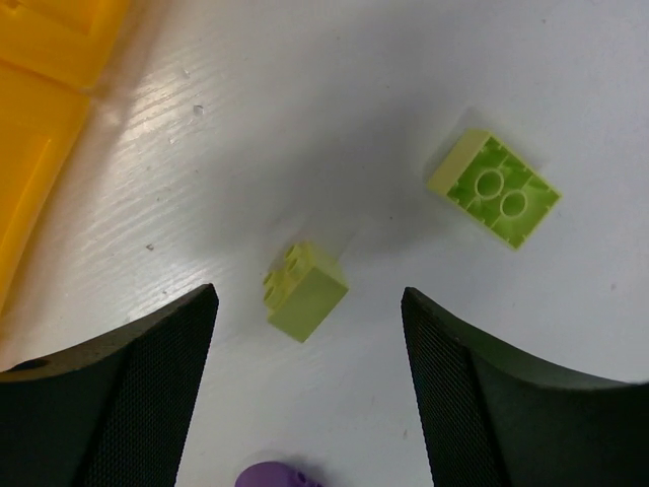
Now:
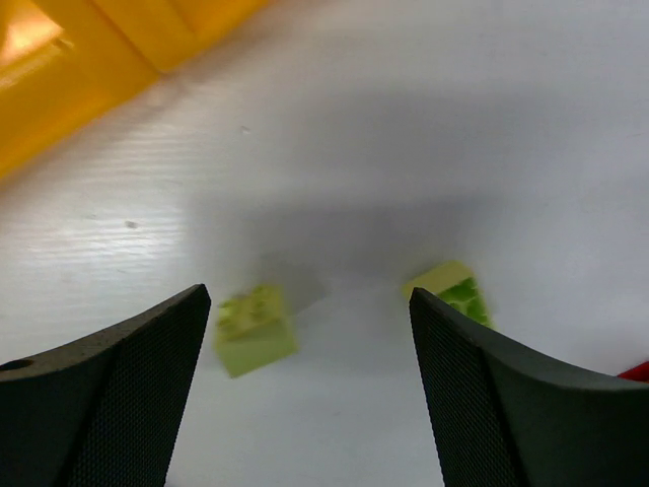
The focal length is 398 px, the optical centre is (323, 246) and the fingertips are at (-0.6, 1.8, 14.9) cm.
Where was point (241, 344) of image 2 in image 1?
[293, 305]
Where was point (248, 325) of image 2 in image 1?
[292, 286]
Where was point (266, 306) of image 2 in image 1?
[297, 264]
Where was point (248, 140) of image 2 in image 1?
[213, 114]
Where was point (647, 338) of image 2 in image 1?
out of view
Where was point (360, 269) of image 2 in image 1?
[380, 184]
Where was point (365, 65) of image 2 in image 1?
out of view
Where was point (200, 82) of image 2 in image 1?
[134, 87]
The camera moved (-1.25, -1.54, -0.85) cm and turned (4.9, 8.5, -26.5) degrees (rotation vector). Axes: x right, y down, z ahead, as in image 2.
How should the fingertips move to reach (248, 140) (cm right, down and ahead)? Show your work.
Same point in image 1: (213, 114)
Lens distortion: small
Without the rotation = (213, 114) rotated by (-4.9, -8.5, 26.5) degrees = (218, 97)
Parallax in y = 97 - 140 = -43 px
Pixels from centre = 97 - 246 = -149 px
Depth = (focal length * move down - pixels from centre * move ahead) / parallax = (398 * (-1.54) - (-149) * (-0.85)) / (-43) = (-612.92 - 126.65) / (-43) = -739.57 / (-43) = 17.2 cm
Right of the camera = (x - centre x) * depth / focal length = (248 - 323) * 17.2 / 398 = -3.2 cm
Down from the camera = (y - centre y) * depth / focal length = (140 - 246) * 17.2 / 398 = -4.6 cm
From the fingertips = (right, down, depth) - fingertips = (-3.2, -4.6, 17.2) - (-0.6, 1.8, 14.9) = (-2.6, -6.4, 2.3) cm
If I closed now, would that point be between the fingertips? no
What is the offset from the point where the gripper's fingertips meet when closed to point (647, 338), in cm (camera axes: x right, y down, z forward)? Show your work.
Same point in image 1: out of view, so can't triangulate
Depth ≈ 23.2 cm
Right of the camera ≈ 19.2 cm
Down from the camera ≈ 5.5 cm
From the fingertips = (right, down, depth) - fingertips = (19.2, 5.5, 23.2) - (-0.6, 1.8, 14.9) = (19.8, 3.7, 8.3) cm
If I closed now, would that point be between the fingertips? no
